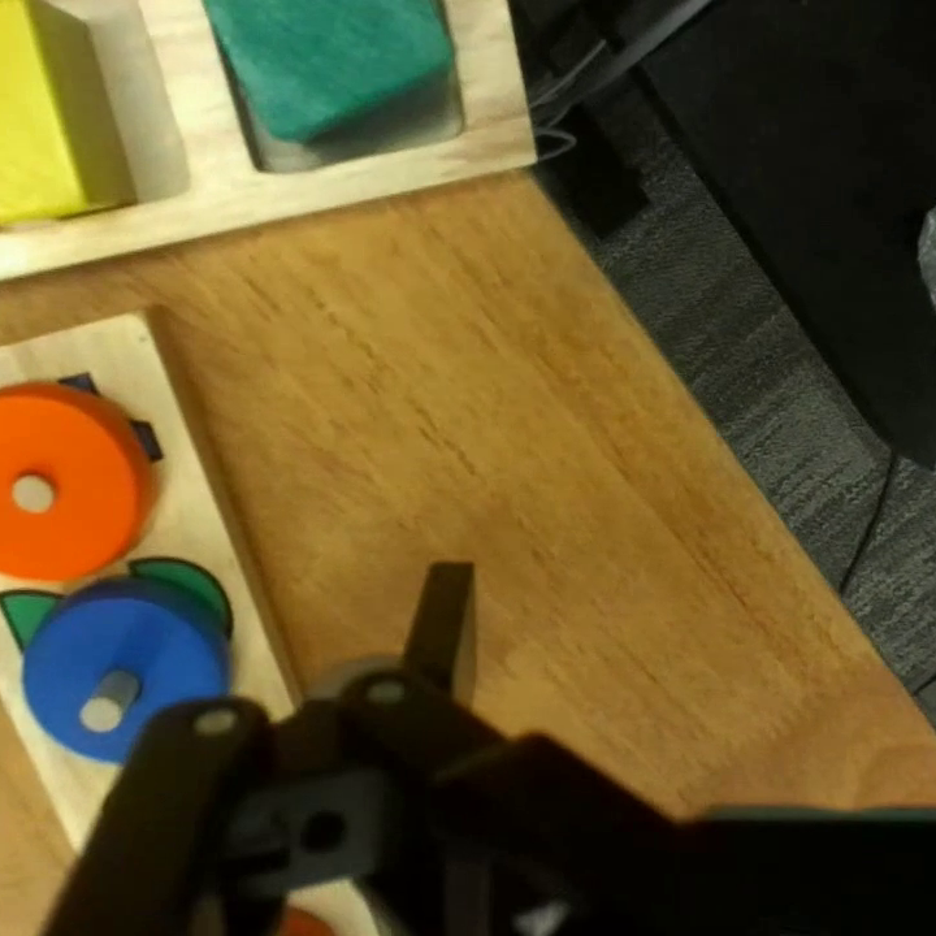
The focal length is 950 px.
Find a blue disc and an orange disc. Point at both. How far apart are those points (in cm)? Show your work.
Blue disc: at (76, 663), depth ~ 18.0 cm
Orange disc: at (76, 455), depth ~ 16.9 cm
Offset in the image plane ~ 3.9 cm
Depth offset = 18.0 - 16.9 = 1.1 cm
Straight-line distance = sqrt(offset in the image plane**2 + depth offset**2) = sqrt(3.9**2 + 1.1**2) = 4.1 cm
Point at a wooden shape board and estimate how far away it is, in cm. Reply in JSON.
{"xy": [198, 195], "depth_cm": 17.5}
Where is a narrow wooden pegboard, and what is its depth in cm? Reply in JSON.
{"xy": [109, 350], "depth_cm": 17.6}
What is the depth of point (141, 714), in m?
0.184
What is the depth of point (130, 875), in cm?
8.5
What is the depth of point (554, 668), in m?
0.220
